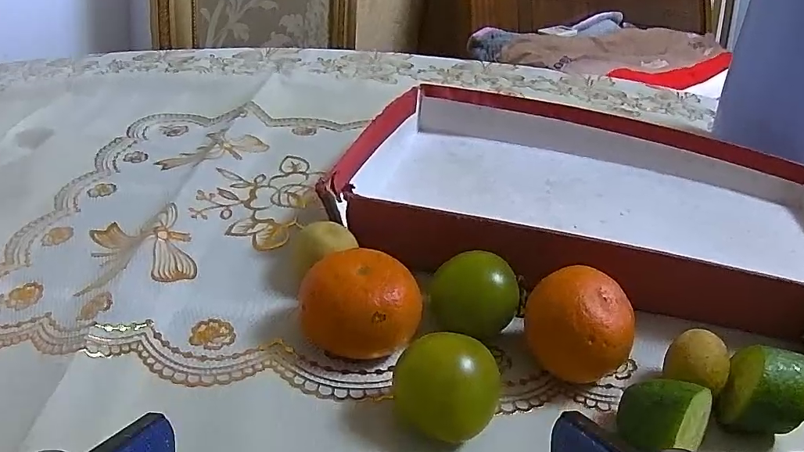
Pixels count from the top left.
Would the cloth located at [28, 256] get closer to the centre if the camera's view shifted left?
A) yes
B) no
A
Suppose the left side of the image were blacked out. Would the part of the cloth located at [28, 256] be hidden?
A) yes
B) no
A
